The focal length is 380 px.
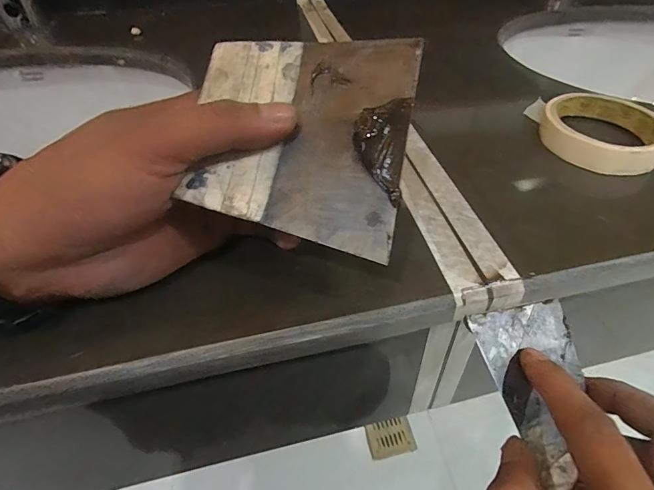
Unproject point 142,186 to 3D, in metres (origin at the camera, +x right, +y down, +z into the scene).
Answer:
(-0.072, -0.023, 0.156)

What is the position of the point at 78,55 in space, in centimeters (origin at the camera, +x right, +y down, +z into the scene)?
(-29.0, -22.4, 47.1)

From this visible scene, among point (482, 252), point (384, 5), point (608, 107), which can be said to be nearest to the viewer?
point (482, 252)

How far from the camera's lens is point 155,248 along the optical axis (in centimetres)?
18.6

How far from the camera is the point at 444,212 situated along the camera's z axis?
9.23 inches

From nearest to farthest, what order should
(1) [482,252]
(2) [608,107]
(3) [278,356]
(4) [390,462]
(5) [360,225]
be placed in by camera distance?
(5) [360,225] → (3) [278,356] → (1) [482,252] → (2) [608,107] → (4) [390,462]

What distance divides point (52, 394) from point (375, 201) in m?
0.163

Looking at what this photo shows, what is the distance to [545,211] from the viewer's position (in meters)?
0.587

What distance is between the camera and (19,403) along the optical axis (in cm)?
17.4

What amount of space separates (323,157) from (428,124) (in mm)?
464

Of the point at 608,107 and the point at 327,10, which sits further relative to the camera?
the point at 327,10

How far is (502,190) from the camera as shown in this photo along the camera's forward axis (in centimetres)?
58.9

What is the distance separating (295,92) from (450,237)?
0.117m

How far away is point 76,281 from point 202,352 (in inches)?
2.41

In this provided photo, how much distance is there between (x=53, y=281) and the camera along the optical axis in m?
0.169

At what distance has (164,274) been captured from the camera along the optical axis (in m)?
0.203

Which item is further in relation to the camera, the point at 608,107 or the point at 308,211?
the point at 608,107

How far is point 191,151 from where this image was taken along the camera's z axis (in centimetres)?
15.9

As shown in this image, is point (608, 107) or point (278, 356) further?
point (608, 107)

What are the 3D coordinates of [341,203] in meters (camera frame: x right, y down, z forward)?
(0.006, -0.018, 0.162)

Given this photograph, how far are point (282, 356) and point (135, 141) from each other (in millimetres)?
113

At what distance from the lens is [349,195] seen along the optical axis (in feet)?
0.532

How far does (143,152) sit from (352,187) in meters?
0.082
